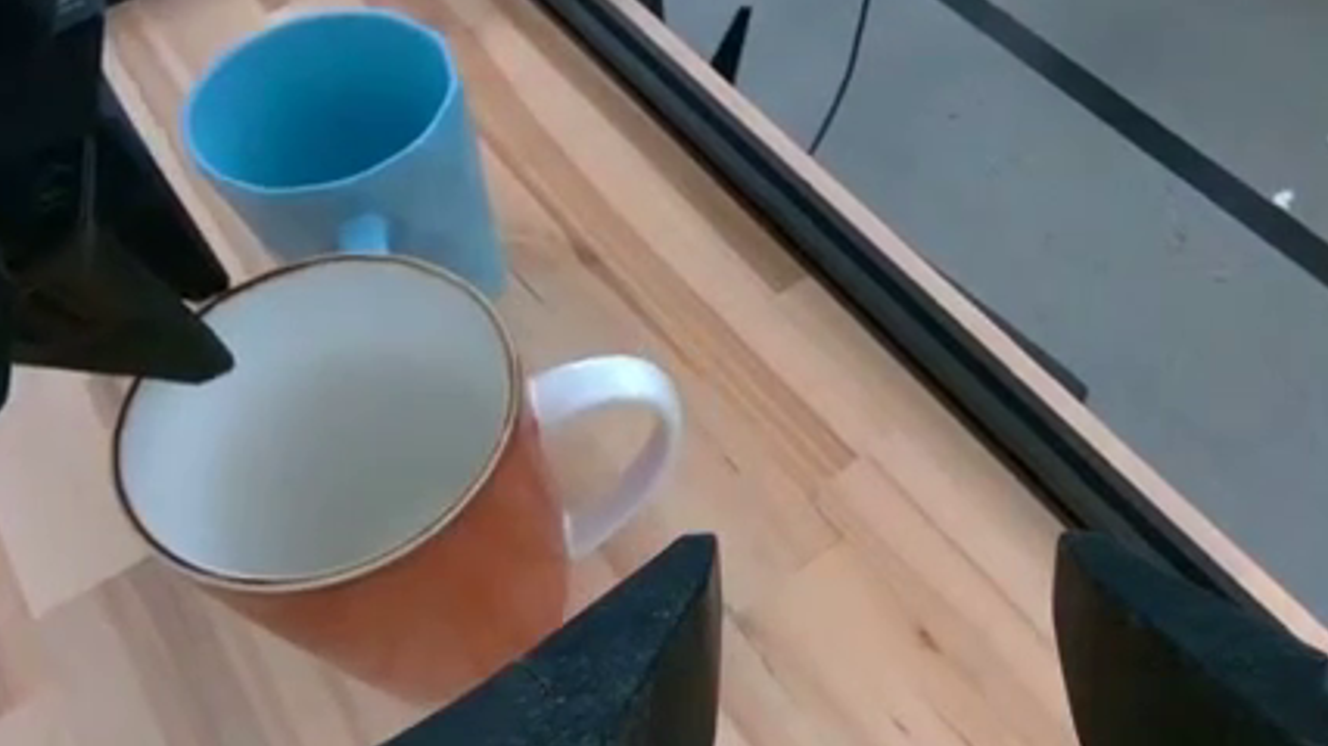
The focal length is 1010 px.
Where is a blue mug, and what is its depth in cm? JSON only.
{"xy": [325, 113], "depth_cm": 37.2}
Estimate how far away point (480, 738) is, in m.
0.062
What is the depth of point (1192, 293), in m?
1.522
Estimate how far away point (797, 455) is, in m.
0.368
